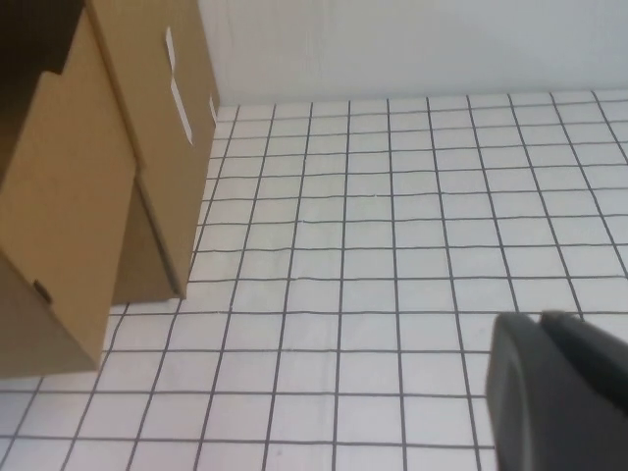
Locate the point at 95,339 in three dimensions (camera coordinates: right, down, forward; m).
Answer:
(-0.115, 0.053, 0.326)

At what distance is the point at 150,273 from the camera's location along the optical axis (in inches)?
19.35

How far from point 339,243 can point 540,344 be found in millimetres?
457

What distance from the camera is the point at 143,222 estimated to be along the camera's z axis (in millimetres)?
448

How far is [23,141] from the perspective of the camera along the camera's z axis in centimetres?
26.4

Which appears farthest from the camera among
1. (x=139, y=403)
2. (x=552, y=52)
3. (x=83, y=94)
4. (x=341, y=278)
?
(x=552, y=52)

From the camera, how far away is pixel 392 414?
418mm

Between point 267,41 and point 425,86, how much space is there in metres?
0.194

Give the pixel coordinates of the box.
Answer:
(148, 118)

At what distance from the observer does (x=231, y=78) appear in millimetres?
722

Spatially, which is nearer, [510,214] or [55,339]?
[55,339]

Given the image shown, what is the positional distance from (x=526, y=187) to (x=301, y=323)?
266 millimetres

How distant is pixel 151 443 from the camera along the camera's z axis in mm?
422

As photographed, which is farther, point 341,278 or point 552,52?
point 552,52

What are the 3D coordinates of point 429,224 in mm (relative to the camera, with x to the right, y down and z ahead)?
(116, -17, 558)

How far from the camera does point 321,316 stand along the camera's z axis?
49.0 cm

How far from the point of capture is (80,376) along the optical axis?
47.1 centimetres

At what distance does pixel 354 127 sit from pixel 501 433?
1.998 feet
